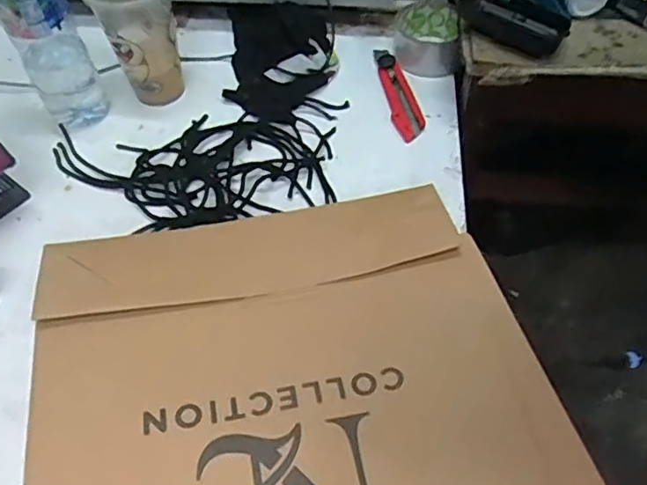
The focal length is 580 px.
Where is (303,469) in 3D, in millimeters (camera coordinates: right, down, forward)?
(-13, 152, 388)

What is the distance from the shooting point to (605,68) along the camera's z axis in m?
0.564

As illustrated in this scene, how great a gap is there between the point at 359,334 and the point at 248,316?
0.281 ft

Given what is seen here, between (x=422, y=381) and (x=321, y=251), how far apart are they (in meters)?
0.128

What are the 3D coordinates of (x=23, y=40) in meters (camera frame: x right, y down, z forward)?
(-0.295, -0.199, 0.577)

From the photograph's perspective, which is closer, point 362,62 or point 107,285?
point 107,285

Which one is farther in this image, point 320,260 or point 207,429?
point 320,260

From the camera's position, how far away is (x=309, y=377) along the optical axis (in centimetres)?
42.3

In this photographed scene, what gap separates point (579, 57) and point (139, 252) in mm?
457

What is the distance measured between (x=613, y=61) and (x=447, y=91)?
0.605 ft

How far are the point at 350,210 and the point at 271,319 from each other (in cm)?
12.4

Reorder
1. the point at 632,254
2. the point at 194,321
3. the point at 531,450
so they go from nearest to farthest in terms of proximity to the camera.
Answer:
the point at 531,450, the point at 194,321, the point at 632,254

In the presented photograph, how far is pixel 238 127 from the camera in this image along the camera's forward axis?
2.124 feet

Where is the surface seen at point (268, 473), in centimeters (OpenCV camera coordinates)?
(-3.6, 15.4, 38.5)

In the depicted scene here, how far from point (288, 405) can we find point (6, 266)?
324 millimetres

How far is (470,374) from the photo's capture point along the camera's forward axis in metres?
0.432

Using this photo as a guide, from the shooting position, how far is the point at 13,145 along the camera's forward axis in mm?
642

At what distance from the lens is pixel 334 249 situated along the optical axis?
472 millimetres

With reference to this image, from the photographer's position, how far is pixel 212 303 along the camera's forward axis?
0.449m

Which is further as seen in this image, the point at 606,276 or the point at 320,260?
the point at 606,276

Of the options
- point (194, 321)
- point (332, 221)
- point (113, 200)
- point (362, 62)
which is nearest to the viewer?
point (194, 321)

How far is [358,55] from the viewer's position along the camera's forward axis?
0.727 m

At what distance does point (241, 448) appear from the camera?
39.3 cm
